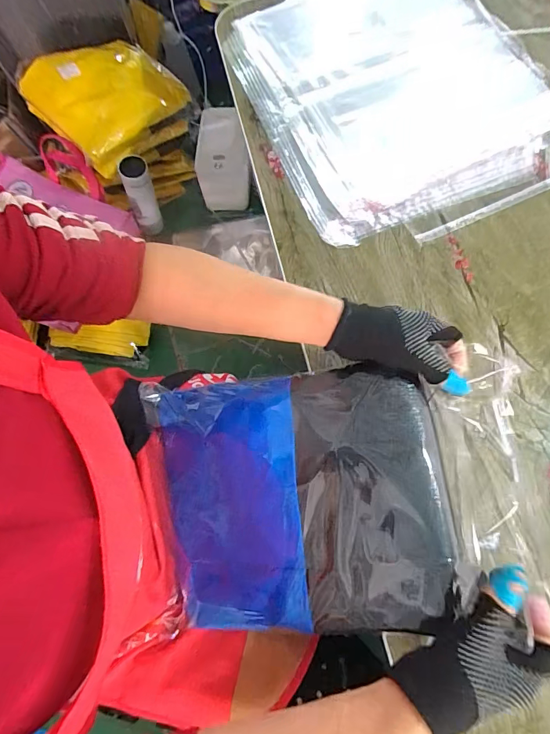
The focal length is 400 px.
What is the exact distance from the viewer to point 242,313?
1.238ft

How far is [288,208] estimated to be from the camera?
1.789ft

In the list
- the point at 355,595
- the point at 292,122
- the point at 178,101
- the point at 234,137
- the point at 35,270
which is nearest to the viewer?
the point at 35,270

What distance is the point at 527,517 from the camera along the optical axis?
1.327 ft

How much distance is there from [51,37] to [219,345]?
76.3 centimetres

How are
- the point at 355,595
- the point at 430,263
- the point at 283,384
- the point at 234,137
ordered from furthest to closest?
the point at 234,137 > the point at 430,263 > the point at 283,384 > the point at 355,595

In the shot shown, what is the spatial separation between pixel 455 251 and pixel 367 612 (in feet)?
1.368

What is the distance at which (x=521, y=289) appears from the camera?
484 mm

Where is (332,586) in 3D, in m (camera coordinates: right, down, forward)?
(0.048, 0.182, 0.336)

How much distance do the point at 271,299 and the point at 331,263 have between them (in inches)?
6.71

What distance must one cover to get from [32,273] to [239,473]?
247mm

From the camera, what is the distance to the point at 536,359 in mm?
457

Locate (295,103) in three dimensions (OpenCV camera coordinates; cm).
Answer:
(3.0, -38.4, 59.0)

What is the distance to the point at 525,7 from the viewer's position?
66.1cm

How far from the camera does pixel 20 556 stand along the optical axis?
203 millimetres

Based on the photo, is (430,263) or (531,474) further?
(430,263)

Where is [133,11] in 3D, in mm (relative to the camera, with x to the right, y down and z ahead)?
(-339, -848, 966)

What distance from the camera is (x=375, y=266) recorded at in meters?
0.508

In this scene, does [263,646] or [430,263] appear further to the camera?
[430,263]

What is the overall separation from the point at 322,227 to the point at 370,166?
0.128 metres

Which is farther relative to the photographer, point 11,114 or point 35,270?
point 11,114

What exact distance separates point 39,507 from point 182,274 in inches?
8.81

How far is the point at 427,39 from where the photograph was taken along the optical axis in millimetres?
600
